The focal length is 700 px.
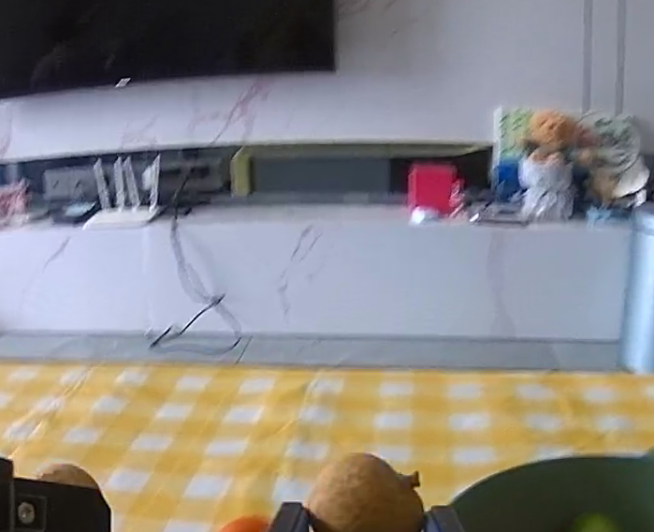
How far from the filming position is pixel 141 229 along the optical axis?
6.166 feet

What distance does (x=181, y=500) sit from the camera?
1.503ft

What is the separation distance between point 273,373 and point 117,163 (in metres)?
1.599

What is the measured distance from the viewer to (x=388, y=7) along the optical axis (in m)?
1.906

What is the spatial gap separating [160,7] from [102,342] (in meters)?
0.960

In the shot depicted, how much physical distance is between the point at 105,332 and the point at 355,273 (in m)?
0.741

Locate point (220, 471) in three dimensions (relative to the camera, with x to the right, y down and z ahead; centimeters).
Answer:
(-7.9, 14.9, 49.5)

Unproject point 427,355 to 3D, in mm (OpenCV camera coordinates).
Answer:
(254, 226, 1766)

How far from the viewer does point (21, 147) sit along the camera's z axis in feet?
7.022

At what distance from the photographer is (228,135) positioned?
2.058 meters

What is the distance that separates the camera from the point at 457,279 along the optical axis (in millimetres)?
1828

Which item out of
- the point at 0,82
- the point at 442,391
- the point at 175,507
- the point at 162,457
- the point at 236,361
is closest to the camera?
the point at 175,507

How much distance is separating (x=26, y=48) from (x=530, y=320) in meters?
1.685

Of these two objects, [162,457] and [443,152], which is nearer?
[162,457]

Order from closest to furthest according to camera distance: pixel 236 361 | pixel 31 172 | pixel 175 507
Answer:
1. pixel 175 507
2. pixel 236 361
3. pixel 31 172

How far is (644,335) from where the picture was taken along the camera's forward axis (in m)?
1.590

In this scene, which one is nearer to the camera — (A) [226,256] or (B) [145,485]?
(B) [145,485]

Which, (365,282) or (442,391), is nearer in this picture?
(442,391)

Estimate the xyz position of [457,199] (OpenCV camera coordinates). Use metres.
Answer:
(0.357, -0.189, 1.925)

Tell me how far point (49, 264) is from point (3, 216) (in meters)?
0.351

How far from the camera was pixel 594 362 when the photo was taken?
1703mm

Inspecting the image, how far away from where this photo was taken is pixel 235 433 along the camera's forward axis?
0.550 metres

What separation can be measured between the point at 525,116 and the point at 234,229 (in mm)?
869
